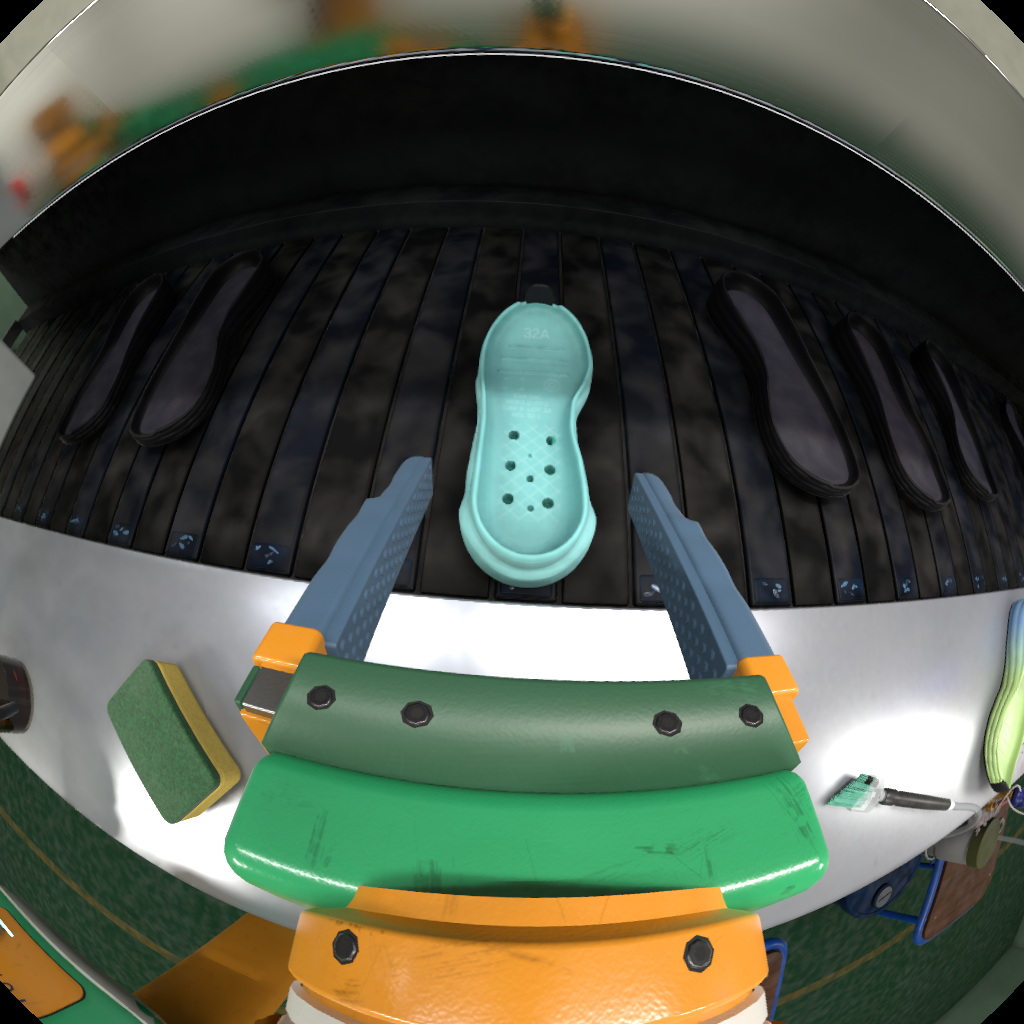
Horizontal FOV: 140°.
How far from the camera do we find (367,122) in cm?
33.3

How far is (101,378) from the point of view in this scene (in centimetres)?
33.1

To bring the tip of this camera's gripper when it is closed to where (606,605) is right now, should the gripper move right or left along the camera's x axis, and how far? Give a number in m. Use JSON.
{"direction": "right", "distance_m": 0.055}

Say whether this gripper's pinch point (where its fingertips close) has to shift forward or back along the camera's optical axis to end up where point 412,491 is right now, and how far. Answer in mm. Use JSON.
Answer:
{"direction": "back", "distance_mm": 31}

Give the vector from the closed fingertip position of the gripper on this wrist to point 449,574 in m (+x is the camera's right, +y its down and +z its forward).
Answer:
(-0.050, 0.053, 0.106)

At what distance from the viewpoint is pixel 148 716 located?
168 mm

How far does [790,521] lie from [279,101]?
2.408 feet

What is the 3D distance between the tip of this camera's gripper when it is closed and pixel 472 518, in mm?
93

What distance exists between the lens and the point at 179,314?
385 mm

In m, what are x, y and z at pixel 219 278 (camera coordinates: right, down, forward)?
(-0.358, -0.286, 0.368)

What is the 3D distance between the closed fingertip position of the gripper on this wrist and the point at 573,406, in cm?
14.5

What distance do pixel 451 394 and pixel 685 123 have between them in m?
0.445

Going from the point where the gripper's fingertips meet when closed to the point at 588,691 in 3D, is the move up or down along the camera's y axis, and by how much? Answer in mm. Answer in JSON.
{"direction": "down", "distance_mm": 39}

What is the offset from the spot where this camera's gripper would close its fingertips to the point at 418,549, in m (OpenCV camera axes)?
(-0.072, 0.037, 0.112)

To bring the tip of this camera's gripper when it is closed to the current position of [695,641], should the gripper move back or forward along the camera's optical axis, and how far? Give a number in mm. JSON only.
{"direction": "back", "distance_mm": 75}

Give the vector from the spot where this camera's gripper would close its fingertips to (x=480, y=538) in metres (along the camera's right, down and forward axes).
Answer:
(-0.027, 0.028, 0.083)

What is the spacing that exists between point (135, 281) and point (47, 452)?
1.179ft

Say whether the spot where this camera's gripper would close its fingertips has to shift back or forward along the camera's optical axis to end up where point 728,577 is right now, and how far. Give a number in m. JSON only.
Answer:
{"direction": "back", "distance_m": 0.064}

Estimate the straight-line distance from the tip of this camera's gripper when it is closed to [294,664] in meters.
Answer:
0.119

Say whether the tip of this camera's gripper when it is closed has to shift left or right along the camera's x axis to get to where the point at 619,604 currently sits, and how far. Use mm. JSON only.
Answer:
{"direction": "right", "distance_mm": 64}
